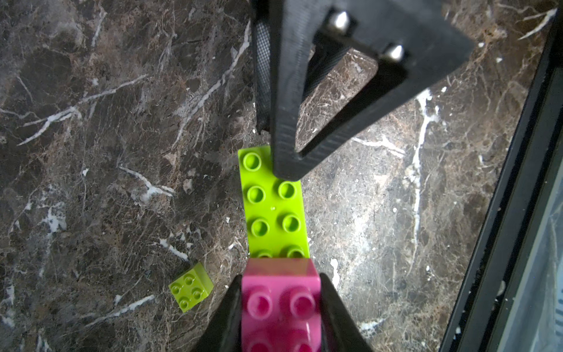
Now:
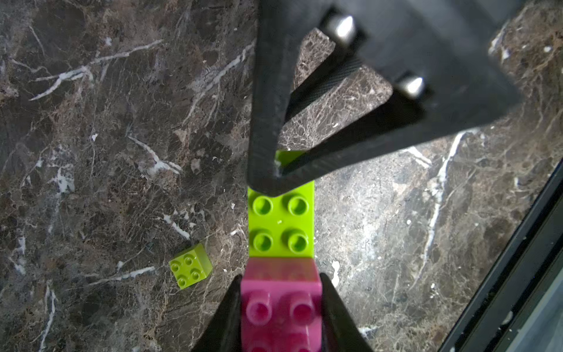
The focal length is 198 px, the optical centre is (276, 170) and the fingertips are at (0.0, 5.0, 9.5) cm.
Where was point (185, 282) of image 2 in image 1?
[187, 304]
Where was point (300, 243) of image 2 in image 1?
[293, 224]
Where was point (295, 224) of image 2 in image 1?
[287, 207]
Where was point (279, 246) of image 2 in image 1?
[275, 229]
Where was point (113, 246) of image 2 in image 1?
[109, 280]
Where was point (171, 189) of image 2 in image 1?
[166, 213]
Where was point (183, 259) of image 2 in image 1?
[183, 280]
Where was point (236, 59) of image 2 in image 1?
[217, 84]
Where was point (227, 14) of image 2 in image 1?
[205, 45]
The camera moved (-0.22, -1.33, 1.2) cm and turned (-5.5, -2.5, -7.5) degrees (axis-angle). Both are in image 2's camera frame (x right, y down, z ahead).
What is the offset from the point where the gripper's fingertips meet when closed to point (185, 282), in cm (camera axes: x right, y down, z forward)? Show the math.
Same point in image 1: (187, 304)
Lens distortion: small, but non-square pixels can throw off triangulation
Estimated depth ≈ 20.6 cm
Right of the camera ≈ -9.5 cm
Down from the camera ≈ 10.9 cm
Offset = (right, down, depth) − fingertips = (-9.5, 10.9, 20.6) − (0.0, 5.0, 9.5) = (-9.5, 5.9, 11.1) cm
Between the fingers? no
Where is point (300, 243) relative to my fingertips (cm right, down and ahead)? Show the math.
Same point in image 1: (293, 224)
Lens distortion: small
With the camera's turn undone = (293, 224) rotated by (5.5, 2.5, 7.5) degrees = (295, 207)
Shift in y = 207 − 243 = -36 px
Pixels from centre = 207 − 170 = 37 px
Depth = (focal length × move down − pixels from centre × move ahead) / shift = (198 × (-1.33) − 37 × 1.2) / (-36) = (-263.34 − 44.4) / (-36) = -307.74 / (-36) = 8.5 cm
Right of the camera ≈ 1.0 cm
Down from the camera ≈ 2.9 cm
Offset = (right, down, depth) − fingertips = (1.0, 2.9, 8.5) − (0.0, 5.0, 9.5) = (1.0, -2.1, -1.0) cm
Between the fingers? no
